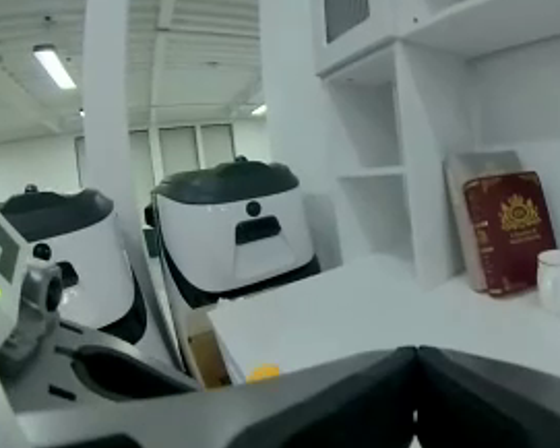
Please identify which of the spot at <368, 248> and the spot at <509, 335> is nearest the camera.
1. the spot at <509, 335> 2. the spot at <368, 248>
1
Please tell me the depth of the spot at <294, 188> as seen from the camera.
1. 282.6cm 2. 26.8cm 3. 128.8cm 4. 58.7cm
3
Does the spot at <372, 188> sit beyond the 60cm mark from the camera?
1. Yes 2. No
1
